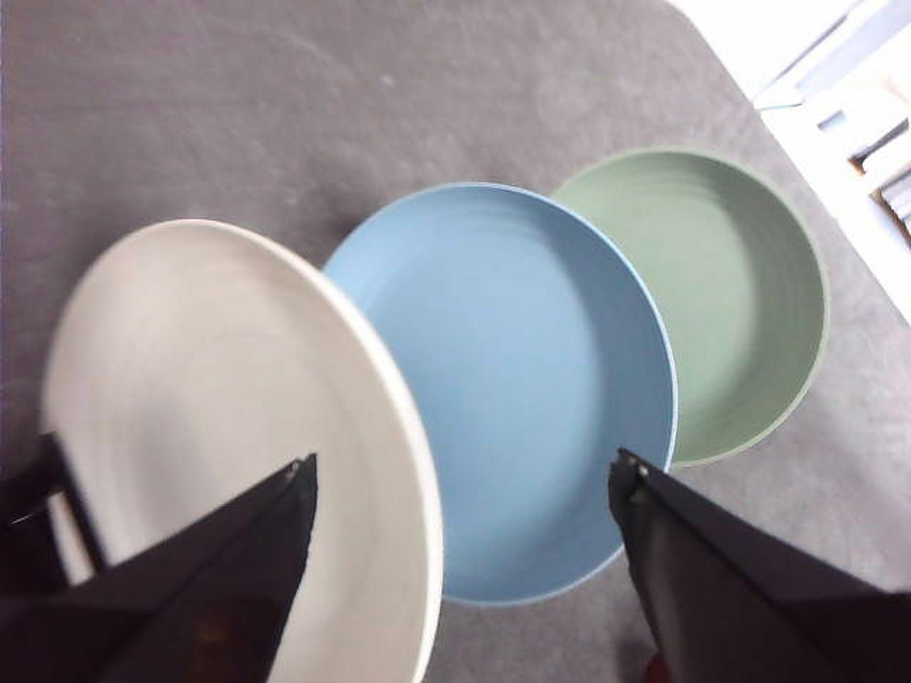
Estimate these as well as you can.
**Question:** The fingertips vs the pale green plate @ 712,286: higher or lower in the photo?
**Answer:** Lower.

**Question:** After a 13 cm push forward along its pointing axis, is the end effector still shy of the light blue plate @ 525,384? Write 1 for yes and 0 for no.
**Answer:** 1

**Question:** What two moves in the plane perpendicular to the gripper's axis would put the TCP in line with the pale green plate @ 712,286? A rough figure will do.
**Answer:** 15 cm right, 4 cm down.

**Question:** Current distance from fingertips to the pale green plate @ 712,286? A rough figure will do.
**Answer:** 33 cm.

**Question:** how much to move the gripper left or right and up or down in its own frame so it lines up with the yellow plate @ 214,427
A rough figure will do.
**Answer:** 10 cm left, 5 cm down.

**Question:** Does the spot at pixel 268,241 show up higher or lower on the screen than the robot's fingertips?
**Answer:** Higher.

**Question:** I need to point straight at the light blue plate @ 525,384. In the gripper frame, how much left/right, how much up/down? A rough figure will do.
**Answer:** 3 cm right, 6 cm down.

